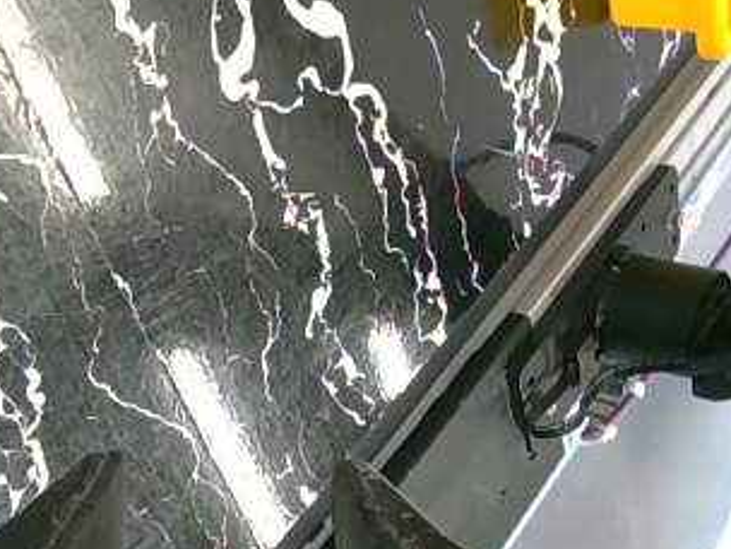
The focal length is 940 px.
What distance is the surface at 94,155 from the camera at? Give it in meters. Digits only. 0.275
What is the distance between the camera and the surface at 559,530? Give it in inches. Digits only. 24.2
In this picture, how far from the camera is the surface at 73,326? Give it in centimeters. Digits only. 27.9
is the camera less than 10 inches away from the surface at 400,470 no
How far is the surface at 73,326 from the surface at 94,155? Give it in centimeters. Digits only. 5.2
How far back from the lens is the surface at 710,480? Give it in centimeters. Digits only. 87.3
